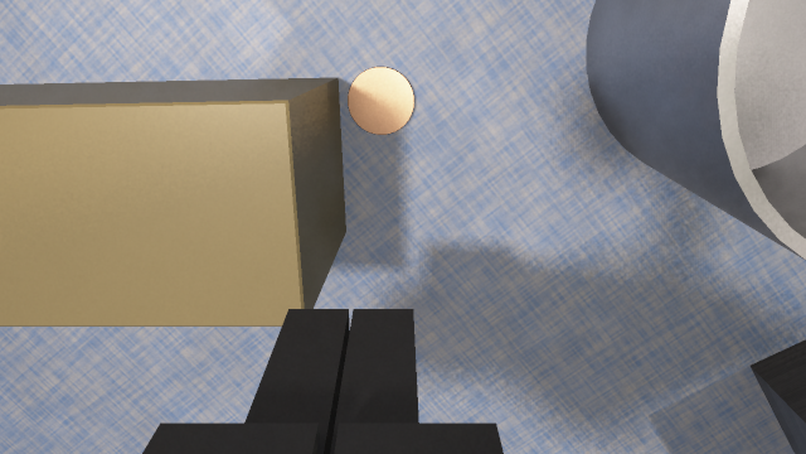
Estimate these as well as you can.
How far ahead of your fingertips is the coin, counting only the way the gripper faces in centimetres? No need to be exact. Just the number.
Answer:
9
Would the gripper have to move left or right to meet the surface at (x=670, y=105)?
Answer:
right
Is the block @ (x=168, y=201) less than 10 centimeters from the gripper's fingertips?
Answer:
yes
Left or right: which way must the jaws travel to line up with the mug?
Answer:
right
